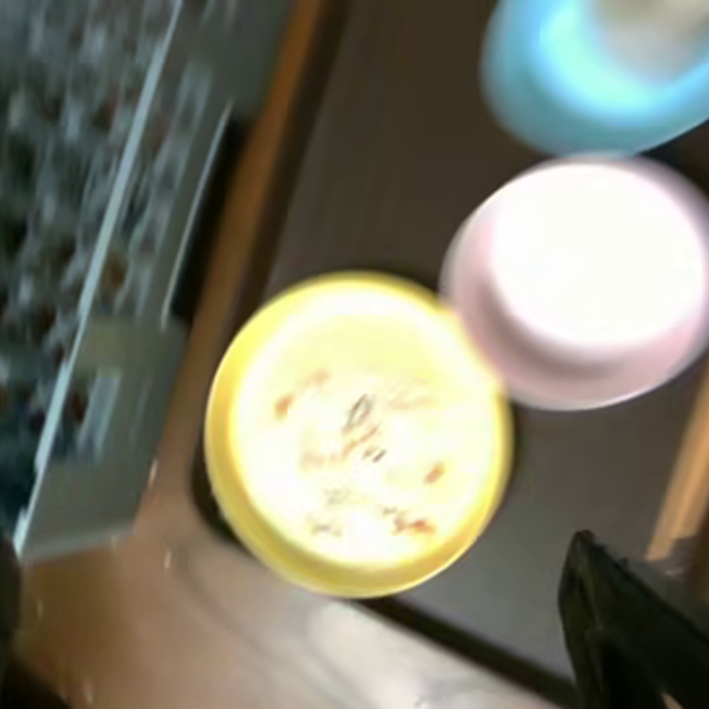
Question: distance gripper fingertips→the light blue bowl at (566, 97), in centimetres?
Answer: 33.7 cm

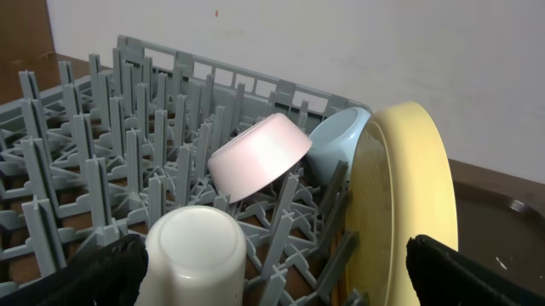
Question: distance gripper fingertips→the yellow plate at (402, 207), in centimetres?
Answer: 7.2 cm

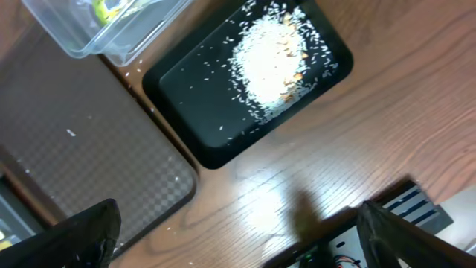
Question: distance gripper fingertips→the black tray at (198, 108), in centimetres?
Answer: 32.4 cm

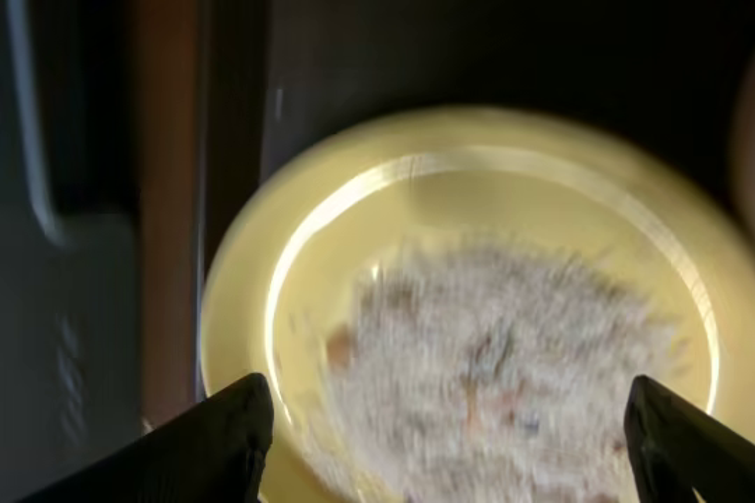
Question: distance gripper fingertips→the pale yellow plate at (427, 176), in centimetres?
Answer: 7.1 cm

